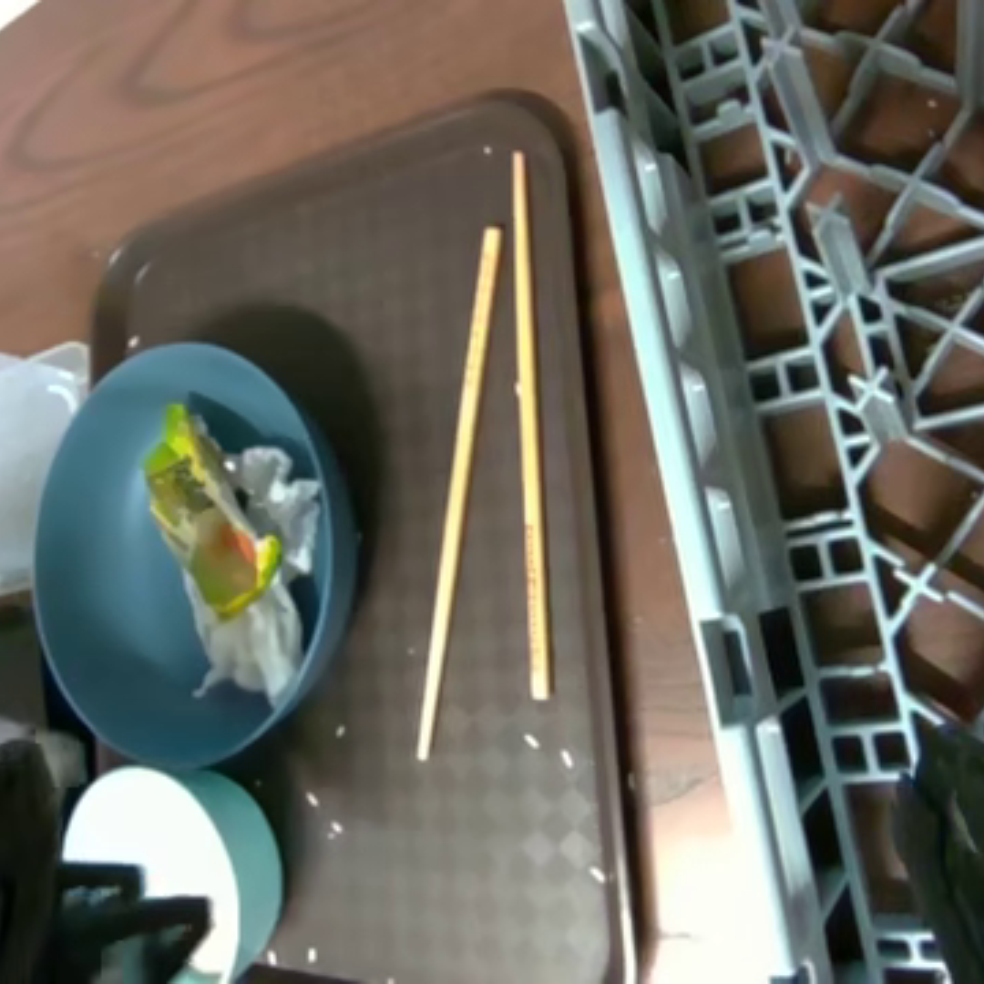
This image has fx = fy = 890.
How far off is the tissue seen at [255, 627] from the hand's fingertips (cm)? It measures 32.8 cm.
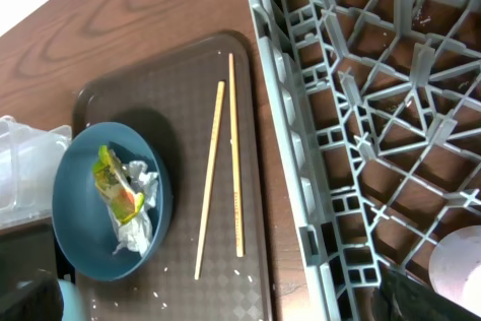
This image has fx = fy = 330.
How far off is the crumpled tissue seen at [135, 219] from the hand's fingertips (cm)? It measures 32.6 cm.
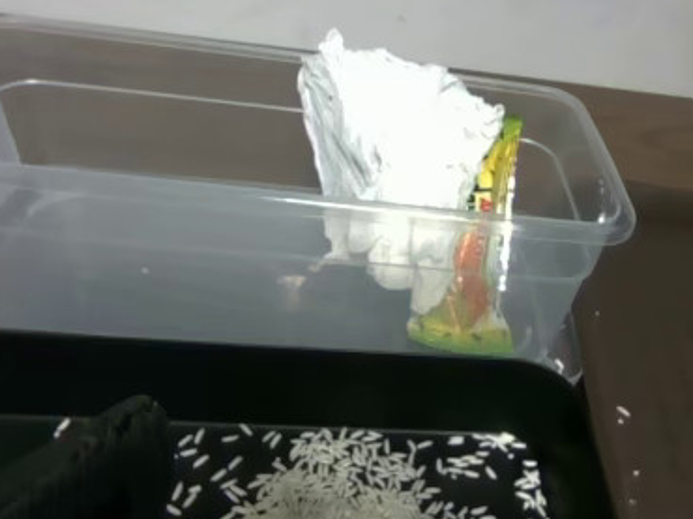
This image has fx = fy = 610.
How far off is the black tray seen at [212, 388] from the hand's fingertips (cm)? It measures 18.9 cm.
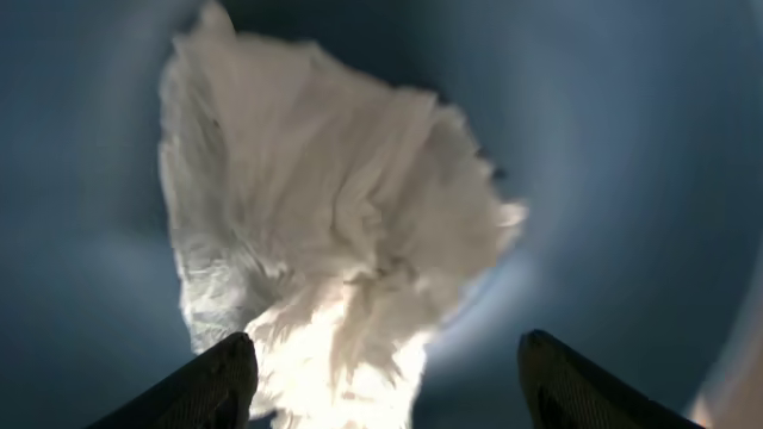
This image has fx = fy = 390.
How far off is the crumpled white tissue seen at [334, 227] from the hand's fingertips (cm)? It measures 3.5 cm.
